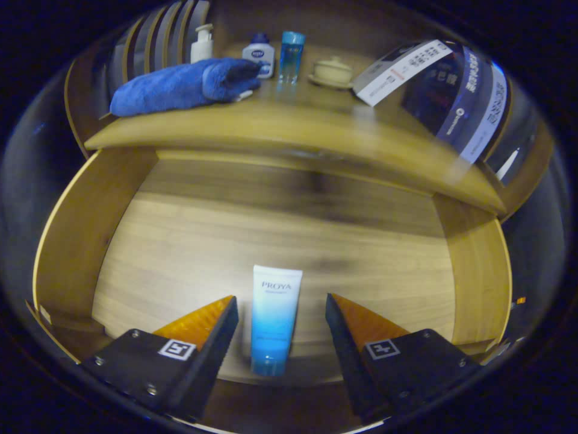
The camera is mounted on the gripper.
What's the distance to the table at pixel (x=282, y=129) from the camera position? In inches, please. approx. 5.5 in
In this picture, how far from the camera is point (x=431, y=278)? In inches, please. approx. 8.0 in
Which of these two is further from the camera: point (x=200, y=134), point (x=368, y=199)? point (x=368, y=199)
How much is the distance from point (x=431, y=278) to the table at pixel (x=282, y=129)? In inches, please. approx. 10.5 in
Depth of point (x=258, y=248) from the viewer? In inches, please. approx. 8.2 in
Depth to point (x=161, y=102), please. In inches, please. approx. 5.3 in
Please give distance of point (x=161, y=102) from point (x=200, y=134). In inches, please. approx. 3.6 in
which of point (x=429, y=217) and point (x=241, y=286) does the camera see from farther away point (x=429, y=217)
